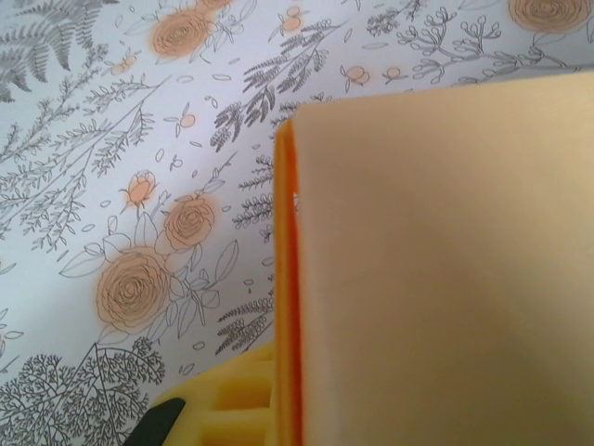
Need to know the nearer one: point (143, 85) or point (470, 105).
point (470, 105)
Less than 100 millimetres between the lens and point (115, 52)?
Nope
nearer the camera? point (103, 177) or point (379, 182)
point (379, 182)
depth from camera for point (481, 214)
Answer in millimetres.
44
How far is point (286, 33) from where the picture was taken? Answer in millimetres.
222
